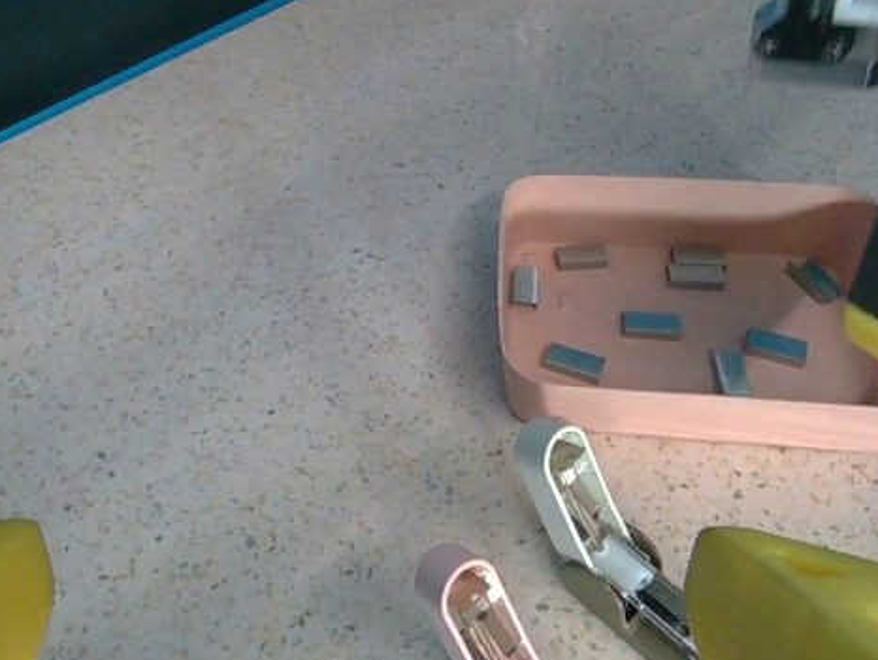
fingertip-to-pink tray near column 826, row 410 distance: 25.8 cm.
